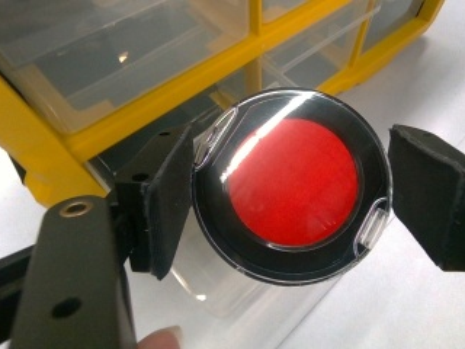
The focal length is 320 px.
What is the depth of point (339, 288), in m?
0.232
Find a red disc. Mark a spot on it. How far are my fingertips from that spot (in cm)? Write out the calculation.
Where the fingertips would meet: pixel (284, 161), depth ≈ 10.8 cm
Red disc: pixel (292, 178), depth ≈ 9.0 cm
Ahead = object depth - fingertip depth = 9.0 - 10.8 = -1.8 cm
Right of the fingertips ≈ 0.2 cm
Down from the fingertips ≈ 0.6 cm
Distance = √(ahead² + right² + down²) = √((-1.8)² + 0.2² + 0.6²) = 1.9 cm
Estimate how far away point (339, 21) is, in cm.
22.3
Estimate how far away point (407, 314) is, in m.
0.225
